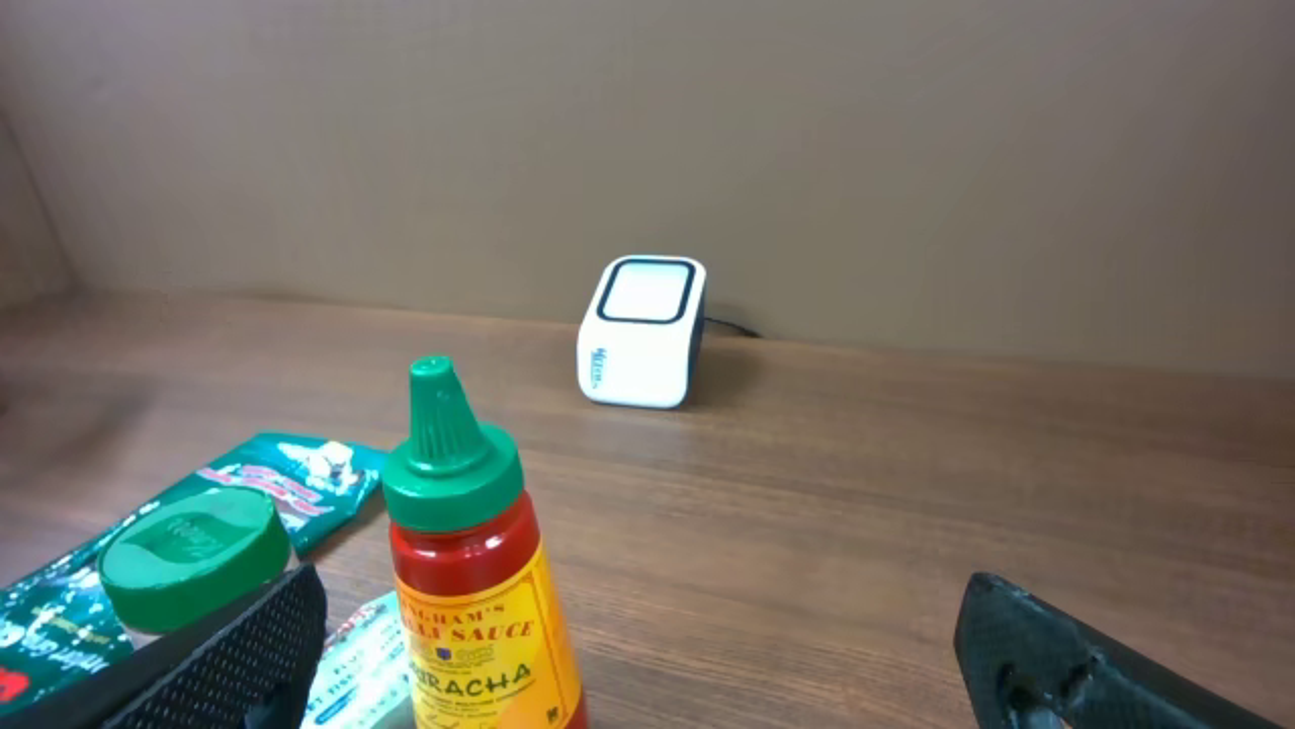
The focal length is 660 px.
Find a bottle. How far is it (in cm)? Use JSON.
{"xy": [492, 657], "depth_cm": 19.7}
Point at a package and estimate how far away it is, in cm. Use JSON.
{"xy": [361, 677], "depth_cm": 26.1}
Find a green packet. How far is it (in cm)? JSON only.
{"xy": [65, 640], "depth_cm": 31.3}
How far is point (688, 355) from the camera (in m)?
0.514
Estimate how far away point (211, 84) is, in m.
0.701
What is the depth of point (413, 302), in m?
0.752
